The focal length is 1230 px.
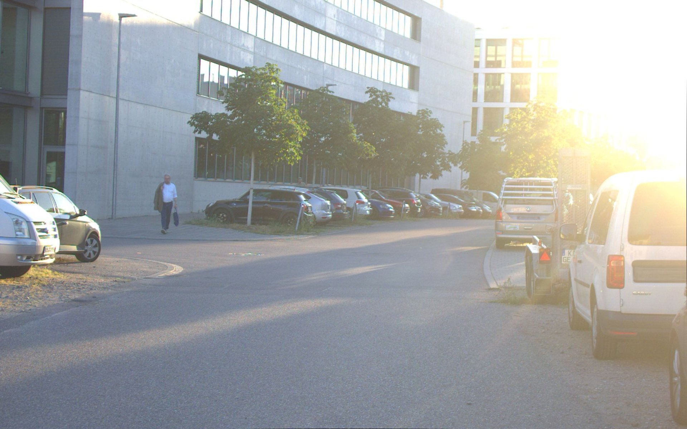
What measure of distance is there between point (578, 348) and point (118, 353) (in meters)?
4.82

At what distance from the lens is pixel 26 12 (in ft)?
143

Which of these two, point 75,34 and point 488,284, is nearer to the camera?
point 488,284

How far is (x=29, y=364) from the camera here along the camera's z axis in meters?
10.9

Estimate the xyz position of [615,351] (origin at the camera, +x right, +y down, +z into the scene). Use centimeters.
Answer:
(256, 131, 1140)

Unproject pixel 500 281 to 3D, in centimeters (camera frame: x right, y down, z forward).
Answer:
(290, 129, 2238)

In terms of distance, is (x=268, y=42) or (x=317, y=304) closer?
(x=317, y=304)

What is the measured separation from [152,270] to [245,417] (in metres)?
15.6

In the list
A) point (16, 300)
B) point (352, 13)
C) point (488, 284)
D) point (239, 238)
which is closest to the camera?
point (16, 300)

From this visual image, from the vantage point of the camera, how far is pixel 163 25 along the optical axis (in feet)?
153

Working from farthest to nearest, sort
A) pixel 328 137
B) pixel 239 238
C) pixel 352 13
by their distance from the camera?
1. pixel 352 13
2. pixel 328 137
3. pixel 239 238

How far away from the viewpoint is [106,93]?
4122 cm

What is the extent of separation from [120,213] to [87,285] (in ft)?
77.6

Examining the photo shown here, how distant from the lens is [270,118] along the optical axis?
133 ft

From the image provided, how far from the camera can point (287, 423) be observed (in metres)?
8.29

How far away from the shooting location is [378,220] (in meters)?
51.4

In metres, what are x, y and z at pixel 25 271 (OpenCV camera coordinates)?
(-5.22, 1.01, 20.29)

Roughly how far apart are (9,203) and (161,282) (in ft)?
11.9

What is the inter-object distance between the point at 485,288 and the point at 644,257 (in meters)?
9.82

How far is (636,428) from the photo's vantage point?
27.6 feet

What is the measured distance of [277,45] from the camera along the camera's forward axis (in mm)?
60804

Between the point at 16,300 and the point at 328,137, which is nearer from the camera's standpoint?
the point at 16,300

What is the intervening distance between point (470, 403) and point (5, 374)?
13.1 ft
